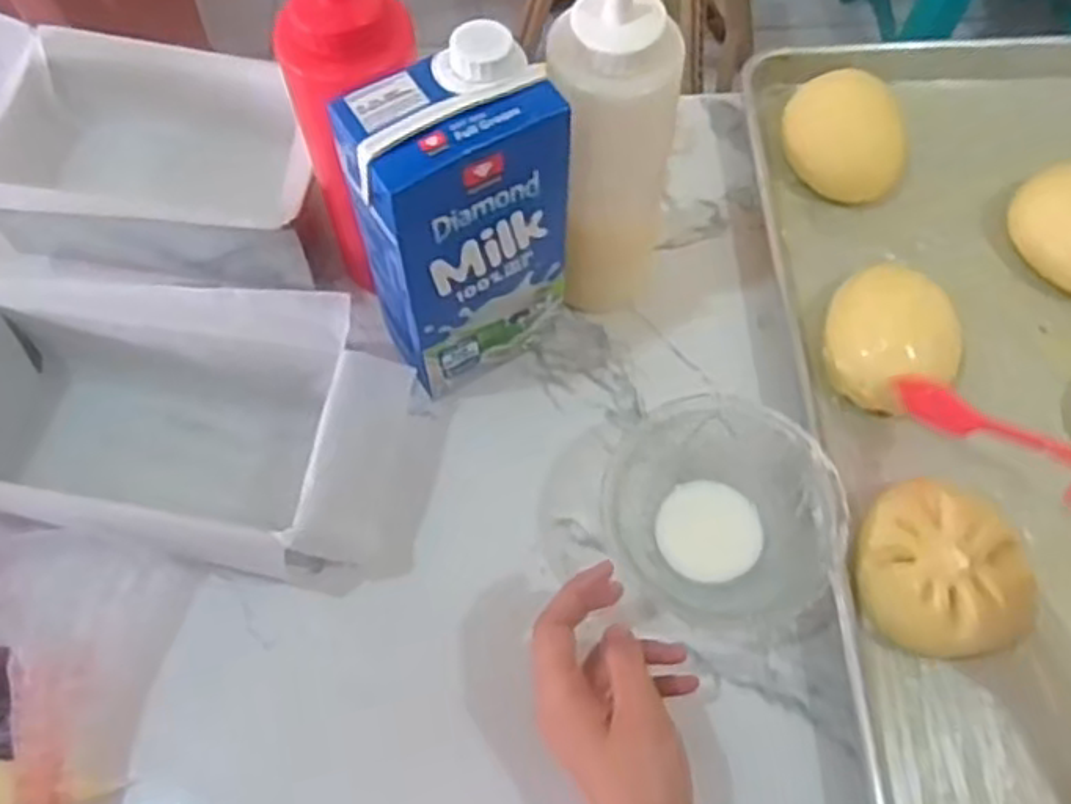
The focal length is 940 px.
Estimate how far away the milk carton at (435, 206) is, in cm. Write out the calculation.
Edge pixels: (459, 26), (459, 378)
Actual size ≈ 17.8 cm
Size in pixels = 378 - 26 = 352 px
Distance = focal length * actual size / size in pixels = 940 * 17.8 / 352 = 47.5 cm
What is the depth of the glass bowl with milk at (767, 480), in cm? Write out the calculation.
Edge pixels: (602, 506), (847, 506)
Actual size ≈ 12.9 cm
Size in pixels = 847 - 602 = 245 px
Distance = focal length * actual size / size in pixels = 940 * 12.9 / 245 = 49.5 cm
